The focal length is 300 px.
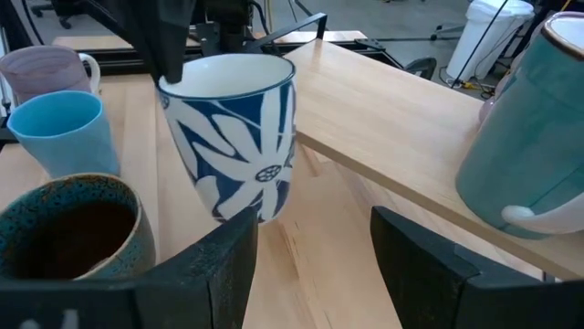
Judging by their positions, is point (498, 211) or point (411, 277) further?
point (498, 211)

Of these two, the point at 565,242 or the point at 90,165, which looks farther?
the point at 90,165

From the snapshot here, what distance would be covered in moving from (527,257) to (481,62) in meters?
2.913

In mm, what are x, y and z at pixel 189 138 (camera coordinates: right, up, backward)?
(-60, 17, -175)

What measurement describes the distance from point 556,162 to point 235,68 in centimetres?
20.9

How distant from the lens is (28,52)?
1.294ft

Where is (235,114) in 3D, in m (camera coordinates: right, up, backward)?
(-0.029, 0.028, -0.159)

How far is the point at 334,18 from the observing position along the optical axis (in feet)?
11.056

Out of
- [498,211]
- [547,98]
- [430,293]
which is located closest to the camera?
[430,293]

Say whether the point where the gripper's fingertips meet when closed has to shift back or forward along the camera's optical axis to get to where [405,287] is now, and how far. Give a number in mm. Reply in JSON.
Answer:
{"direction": "back", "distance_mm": 27}

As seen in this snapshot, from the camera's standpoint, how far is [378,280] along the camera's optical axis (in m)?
0.330

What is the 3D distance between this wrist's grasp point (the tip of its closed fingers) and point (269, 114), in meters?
0.079

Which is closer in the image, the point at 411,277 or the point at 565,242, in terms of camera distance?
the point at 411,277

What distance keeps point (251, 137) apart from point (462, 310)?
0.434 ft

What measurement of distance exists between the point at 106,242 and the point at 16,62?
0.281 m

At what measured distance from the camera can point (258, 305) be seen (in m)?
0.295

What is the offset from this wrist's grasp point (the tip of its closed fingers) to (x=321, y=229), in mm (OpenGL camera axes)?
(28, -60, -259)

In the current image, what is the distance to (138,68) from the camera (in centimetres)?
57.2

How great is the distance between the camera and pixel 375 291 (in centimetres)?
32.0

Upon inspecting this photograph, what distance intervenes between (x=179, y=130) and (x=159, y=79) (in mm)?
41

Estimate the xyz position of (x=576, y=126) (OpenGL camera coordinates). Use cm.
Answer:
(14.5, 2.0, -14.9)

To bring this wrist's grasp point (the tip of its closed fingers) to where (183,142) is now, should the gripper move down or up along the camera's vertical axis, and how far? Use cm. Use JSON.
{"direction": "up", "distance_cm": 3.3}

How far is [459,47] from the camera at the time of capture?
253.2cm

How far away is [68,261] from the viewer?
0.887ft

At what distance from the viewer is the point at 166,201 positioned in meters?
0.371

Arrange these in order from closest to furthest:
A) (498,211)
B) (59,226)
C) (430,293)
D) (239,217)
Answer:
(430,293) → (239,217) → (498,211) → (59,226)

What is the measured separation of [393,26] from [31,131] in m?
3.734
